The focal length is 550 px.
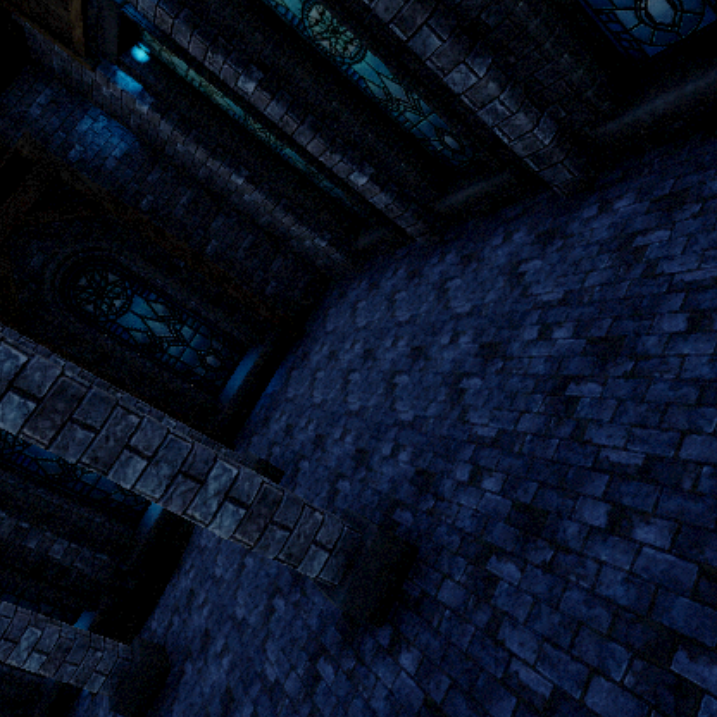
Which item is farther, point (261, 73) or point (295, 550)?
point (261, 73)

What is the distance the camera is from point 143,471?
4.01 metres

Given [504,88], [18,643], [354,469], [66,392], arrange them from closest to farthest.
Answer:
[66,392] → [504,88] → [354,469] → [18,643]

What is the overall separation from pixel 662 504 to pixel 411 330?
469 centimetres

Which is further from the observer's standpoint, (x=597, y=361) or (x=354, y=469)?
(x=354, y=469)

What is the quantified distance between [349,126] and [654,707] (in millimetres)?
7088

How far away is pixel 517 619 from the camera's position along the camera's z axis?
11.9ft

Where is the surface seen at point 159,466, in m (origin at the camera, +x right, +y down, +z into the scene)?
(-1.43, 0.78, 4.05)

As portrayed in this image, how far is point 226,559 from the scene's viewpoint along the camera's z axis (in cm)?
847

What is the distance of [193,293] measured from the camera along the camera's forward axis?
11.4 m

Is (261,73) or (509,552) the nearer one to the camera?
(509,552)

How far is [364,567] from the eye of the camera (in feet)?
15.1

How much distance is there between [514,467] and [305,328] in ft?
27.6

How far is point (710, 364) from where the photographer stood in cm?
347

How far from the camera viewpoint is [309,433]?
8576 millimetres

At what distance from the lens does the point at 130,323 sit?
37.7 feet

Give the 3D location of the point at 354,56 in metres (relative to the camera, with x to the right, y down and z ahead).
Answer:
(-0.04, -3.66, 6.64)

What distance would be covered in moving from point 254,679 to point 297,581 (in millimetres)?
1038

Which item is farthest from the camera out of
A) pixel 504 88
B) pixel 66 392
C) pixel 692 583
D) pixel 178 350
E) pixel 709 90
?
pixel 178 350

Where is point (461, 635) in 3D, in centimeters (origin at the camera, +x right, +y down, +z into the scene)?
(74, 198, 394)

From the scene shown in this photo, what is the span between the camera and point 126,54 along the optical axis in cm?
890

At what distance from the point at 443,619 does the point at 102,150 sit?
421 inches

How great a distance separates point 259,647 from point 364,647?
6.55ft
